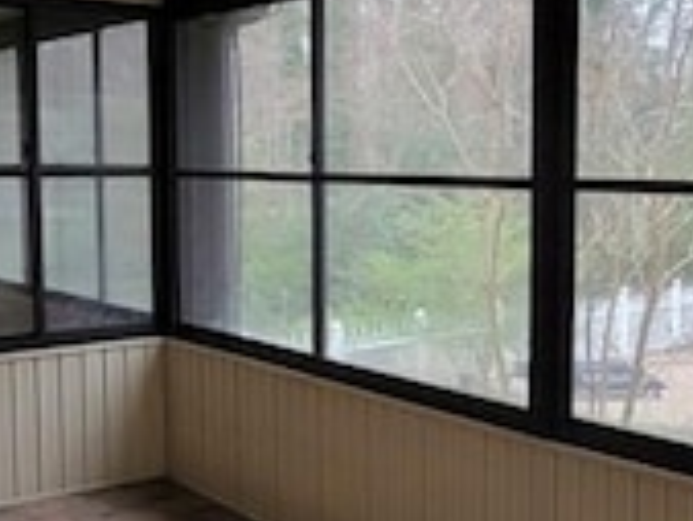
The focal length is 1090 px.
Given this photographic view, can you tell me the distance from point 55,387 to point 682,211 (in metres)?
3.17

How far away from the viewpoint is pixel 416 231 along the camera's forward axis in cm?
386

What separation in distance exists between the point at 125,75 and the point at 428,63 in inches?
75.3

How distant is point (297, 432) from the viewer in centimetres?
443

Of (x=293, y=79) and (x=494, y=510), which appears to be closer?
(x=494, y=510)

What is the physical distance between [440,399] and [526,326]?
1.55 ft

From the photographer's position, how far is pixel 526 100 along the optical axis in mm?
3324

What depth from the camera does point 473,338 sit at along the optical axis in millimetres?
3629

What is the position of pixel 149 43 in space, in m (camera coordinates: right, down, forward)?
(-0.87, -1.00, 5.17)

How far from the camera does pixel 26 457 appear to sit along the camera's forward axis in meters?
5.01

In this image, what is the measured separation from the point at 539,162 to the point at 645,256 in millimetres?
448

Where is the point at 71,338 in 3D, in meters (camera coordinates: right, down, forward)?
(-1.20, 0.35, 5.14)

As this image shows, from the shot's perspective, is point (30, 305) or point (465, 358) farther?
point (30, 305)

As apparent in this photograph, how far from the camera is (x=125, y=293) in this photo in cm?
530

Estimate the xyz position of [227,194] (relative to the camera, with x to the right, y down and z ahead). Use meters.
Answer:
(-0.49, -0.29, 4.88)

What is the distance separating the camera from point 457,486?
3620 mm

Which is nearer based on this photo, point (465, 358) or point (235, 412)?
point (465, 358)

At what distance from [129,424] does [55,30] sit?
181 cm

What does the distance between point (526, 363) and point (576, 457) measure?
1.17ft

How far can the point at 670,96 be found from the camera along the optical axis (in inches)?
115

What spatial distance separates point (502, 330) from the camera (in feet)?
11.5
